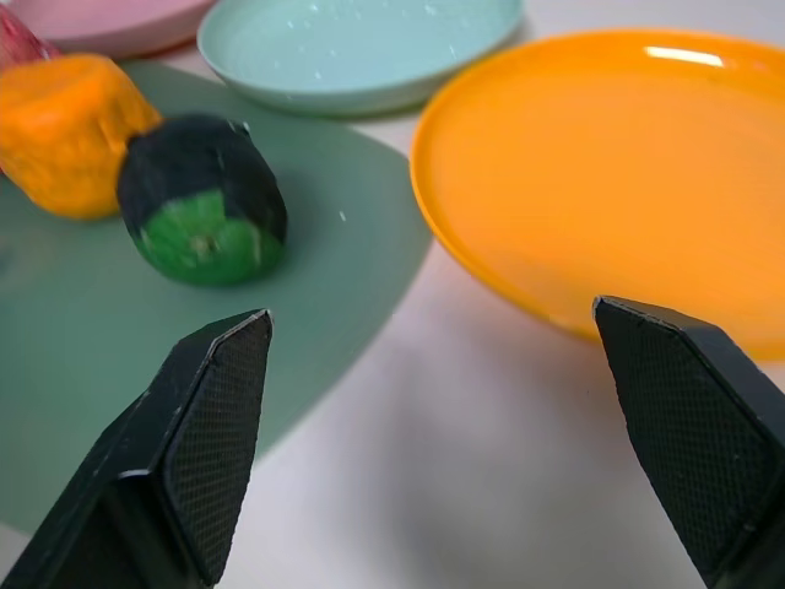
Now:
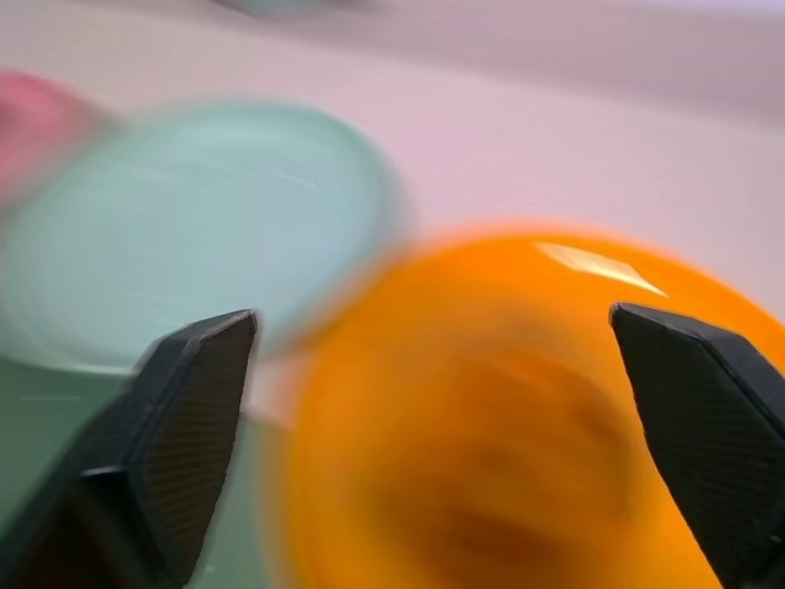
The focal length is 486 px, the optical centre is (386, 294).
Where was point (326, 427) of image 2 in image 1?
[423, 145]
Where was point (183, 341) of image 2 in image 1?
on the gripper
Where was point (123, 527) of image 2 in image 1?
on the gripper
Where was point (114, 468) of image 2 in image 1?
on the gripper
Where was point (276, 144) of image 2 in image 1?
out of view
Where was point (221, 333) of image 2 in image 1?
on the gripper
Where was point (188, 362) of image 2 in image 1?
on the gripper
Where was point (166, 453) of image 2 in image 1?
on the gripper
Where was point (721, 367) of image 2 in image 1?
on the gripper
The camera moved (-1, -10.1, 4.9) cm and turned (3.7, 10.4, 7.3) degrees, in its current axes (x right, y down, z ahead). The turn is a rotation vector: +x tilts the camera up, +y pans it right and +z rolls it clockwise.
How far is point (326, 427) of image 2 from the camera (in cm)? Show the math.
In image 1: (423, 145)
Lens distortion: small
Without the rotation = (423, 145) rotated by (-3.7, -10.4, -7.3) degrees = (318, 180)
Parallax in y = 180 - 427 = -247 px
Pixels from centre = 180 - 294 = -114 px
Depth = (focal length × move down - pixels from centre × move ahead) / parallax = (486 × (-10.1) - (-114) × 4.9) / (-247) = (-4908.6 - (-558.6)) / (-247) = -4350 / (-247) = 17.6 cm
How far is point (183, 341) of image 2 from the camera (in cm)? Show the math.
In image 1: it moves with the camera, so can't triangulate
Estimated depth ≈ 7.5 cm
